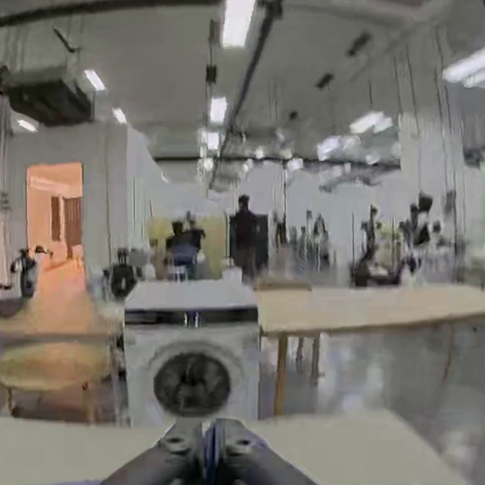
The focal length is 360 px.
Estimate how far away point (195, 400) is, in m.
1.566
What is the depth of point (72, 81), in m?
4.987
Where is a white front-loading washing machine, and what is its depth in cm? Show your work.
Pixel: (190, 335)
Opposite edges: (125, 355), (259, 352)
Apparent span = √((259 − 125)² + (355 − 352)²) = 134 px
Real span ≈ 58.1 cm
Depth = focal length × real span ÷ apparent span = 360 × 58.1 ÷ 134 = 156.1 cm
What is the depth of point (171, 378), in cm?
154.1
